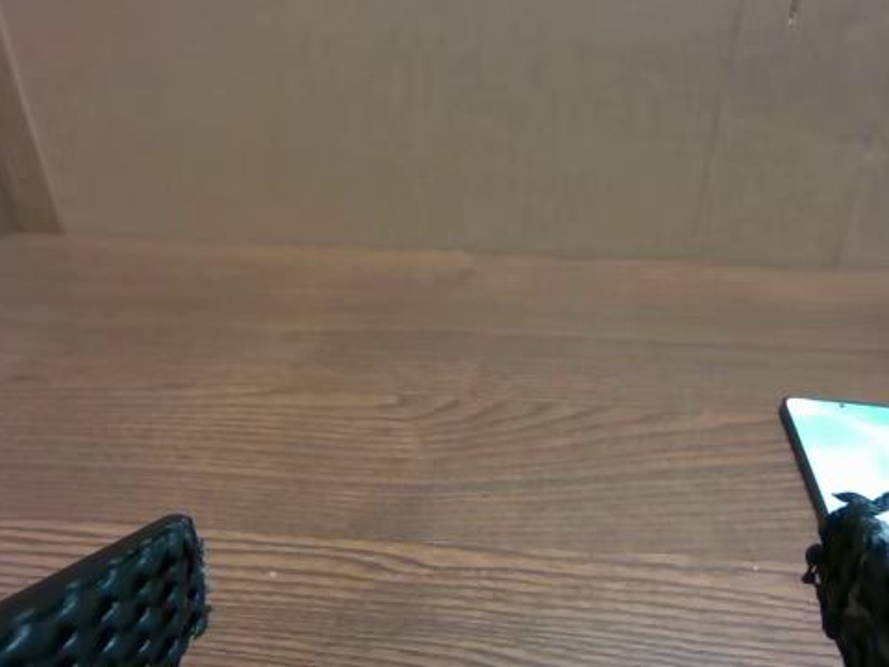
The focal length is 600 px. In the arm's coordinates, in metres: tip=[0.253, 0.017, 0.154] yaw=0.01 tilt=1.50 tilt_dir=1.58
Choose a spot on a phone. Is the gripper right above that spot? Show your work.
Phone: at (860, 451)
Where the gripper would land: below the image
Error right in the image ~ 0.223 m
Error up in the image ~ 0.205 m
Image right, in the arm's axes = (cos(yaw), sin(yaw)) = (cos(0.01), sin(0.01)) = (1.000, 0.010)
Image up, in the arm's axes = (-sin(yaw), cos(yaw)) = (-0.010, 1.000)
Move = error right * image right + error up * image up = 0.223 * (1.000, 0.010) + 0.205 * (-0.010, 1.000) = (0.221, 0.207) m
New position = tip + move = (0.253, 0.017) + (0.221, 0.207) = (0.474, 0.224) m
Distance to move = sqrt(0.221**2 + 0.207**2) = 0.303 m
Lined up (within 0.02 m)? 0.303 >= 0.02, so no
